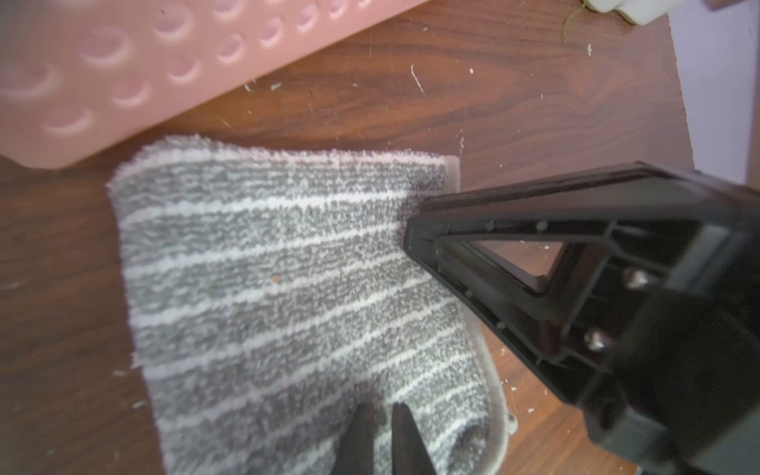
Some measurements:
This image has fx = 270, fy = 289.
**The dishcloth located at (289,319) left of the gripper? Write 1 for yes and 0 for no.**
1

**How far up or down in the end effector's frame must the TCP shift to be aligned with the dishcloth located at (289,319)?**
24 millimetres up.

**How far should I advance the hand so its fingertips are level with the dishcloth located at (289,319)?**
About 10 millimetres.

